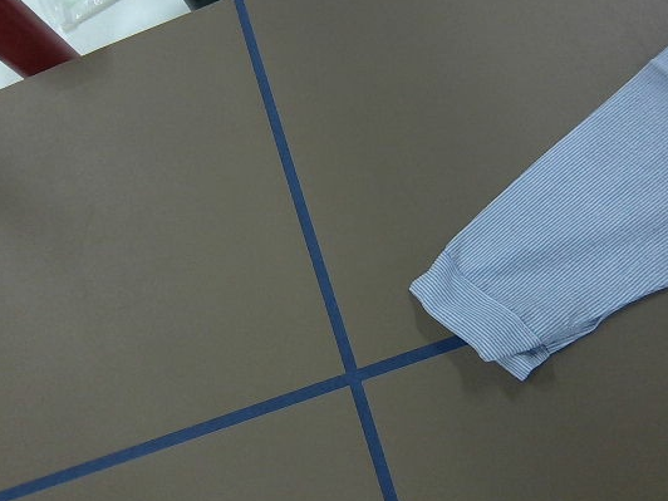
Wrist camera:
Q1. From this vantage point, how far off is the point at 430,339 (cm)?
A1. Around 46.5 cm

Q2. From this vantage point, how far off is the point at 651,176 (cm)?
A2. Around 46.0 cm

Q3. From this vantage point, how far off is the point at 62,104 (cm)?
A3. Around 59.7 cm

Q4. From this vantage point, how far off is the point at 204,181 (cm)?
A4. Around 54.2 cm

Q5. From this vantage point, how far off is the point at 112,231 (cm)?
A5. Around 54.7 cm

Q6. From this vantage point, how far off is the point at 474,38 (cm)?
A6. Around 52.4 cm

